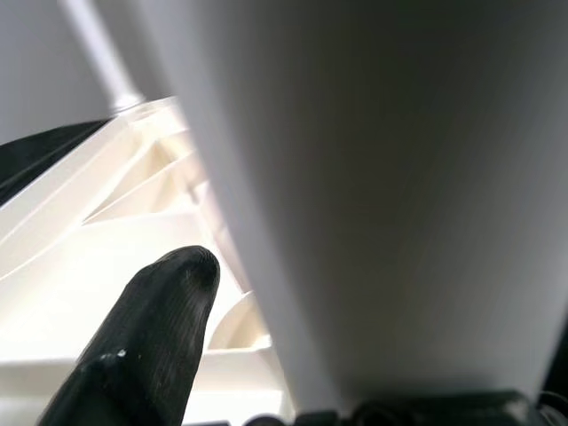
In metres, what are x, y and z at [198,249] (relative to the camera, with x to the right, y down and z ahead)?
(-0.022, 0.010, 0.090)

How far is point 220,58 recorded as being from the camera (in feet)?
0.21

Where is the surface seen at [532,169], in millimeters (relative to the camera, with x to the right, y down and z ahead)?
(28, -4, 40)

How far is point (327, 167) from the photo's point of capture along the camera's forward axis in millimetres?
45

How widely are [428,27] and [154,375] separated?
6.7 centimetres

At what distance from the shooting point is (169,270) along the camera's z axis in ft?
0.25

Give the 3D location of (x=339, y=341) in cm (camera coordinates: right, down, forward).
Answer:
(1.0, 2.3, 6.3)

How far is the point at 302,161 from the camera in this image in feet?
0.15

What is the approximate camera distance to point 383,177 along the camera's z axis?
0.04 metres

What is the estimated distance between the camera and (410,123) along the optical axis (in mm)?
41

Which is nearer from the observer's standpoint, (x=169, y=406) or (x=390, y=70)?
(x=390, y=70)

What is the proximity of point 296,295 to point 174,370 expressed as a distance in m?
0.03

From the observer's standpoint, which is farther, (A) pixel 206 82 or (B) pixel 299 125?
(A) pixel 206 82

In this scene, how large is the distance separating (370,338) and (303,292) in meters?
0.01

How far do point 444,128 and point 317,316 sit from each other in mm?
37

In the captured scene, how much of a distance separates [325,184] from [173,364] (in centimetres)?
4.5

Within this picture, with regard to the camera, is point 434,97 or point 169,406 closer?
point 434,97

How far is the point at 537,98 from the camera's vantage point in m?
0.04

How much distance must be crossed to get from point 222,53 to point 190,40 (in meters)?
0.02

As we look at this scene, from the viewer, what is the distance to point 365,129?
0.04 m

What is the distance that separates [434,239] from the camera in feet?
0.16
